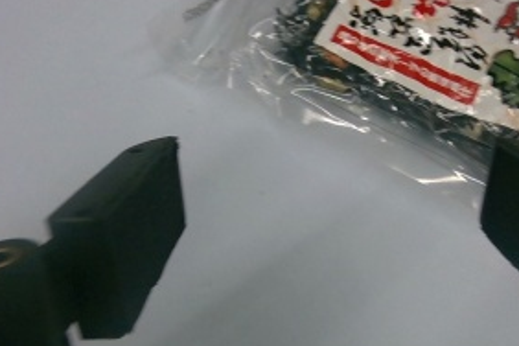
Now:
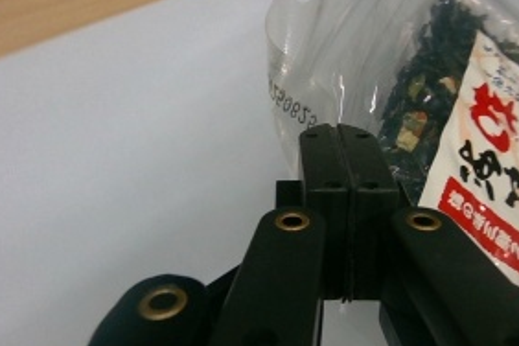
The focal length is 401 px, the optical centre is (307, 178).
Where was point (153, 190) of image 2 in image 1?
[157, 29]
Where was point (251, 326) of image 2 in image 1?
on the gripper
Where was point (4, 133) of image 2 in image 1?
out of view
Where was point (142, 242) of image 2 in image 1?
[149, 64]
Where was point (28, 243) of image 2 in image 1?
[52, 62]
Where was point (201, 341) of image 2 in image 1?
on the gripper
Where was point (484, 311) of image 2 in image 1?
on the gripper
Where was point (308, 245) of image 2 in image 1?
on the gripper
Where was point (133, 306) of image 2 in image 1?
on the gripper
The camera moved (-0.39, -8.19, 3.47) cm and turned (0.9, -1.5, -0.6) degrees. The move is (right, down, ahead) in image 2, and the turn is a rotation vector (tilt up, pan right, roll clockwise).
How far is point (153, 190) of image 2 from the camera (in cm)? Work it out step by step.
Same point in image 1: (157, 29)
Lens distortion: small
Without the rotation = (157, 29) rotated by (-0.9, 1.5, 0.6) degrees = (171, 36)
Disparity in y = 36 − 190 = -154 px
Pixels from centre = 36 − 178 = -142 px
Depth = (focal length × move down − pixels from centre × move ahead) ÷ disparity = (401 × (-8.19) − (-142) × 3.47) ÷ (-154) = (-3284.19 − (-492.74)) ÷ (-154) = -2791.45 ÷ (-154) = 18.1 cm
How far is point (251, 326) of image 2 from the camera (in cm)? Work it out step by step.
Same point in image 1: it moves with the camera, so can't triangulate
Estimated depth ≈ 5.4 cm
